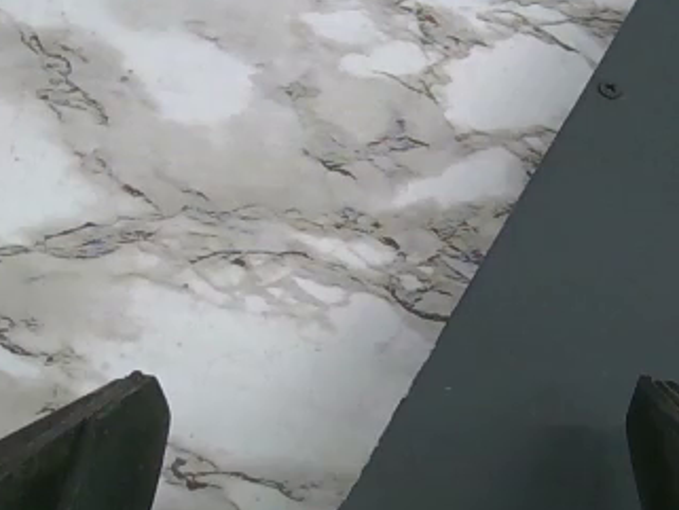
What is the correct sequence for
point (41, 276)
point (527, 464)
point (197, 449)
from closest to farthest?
1. point (527, 464)
2. point (197, 449)
3. point (41, 276)

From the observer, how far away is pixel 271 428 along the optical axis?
0.199m

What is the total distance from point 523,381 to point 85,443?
0.082 metres

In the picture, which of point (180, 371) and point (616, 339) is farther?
point (180, 371)

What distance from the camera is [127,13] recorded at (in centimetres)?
26.4

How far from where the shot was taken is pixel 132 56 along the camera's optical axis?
256mm

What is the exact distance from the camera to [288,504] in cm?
19.0

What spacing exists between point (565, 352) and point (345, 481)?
6.3cm

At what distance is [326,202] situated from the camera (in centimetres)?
23.3

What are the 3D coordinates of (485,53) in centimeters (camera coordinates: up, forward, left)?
(6.4, 26.6, -4.7)

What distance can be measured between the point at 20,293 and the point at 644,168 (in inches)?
6.11

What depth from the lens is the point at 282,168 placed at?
238 mm

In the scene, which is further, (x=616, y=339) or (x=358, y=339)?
(x=358, y=339)

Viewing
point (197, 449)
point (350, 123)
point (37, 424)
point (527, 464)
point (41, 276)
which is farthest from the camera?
point (350, 123)

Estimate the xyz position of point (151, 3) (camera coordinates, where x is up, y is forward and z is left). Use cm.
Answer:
(7.7, 26.8, 5.7)

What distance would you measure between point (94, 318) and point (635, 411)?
13.2 cm

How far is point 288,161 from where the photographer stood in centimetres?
23.9

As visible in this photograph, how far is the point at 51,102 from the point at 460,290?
127 millimetres

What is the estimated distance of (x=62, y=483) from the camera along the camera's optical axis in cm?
11.5

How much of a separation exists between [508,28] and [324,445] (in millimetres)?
154

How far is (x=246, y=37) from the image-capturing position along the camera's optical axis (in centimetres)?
26.3

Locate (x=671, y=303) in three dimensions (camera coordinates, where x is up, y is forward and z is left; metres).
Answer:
(-0.010, 0.171, -0.071)

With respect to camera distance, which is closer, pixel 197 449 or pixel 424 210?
pixel 197 449
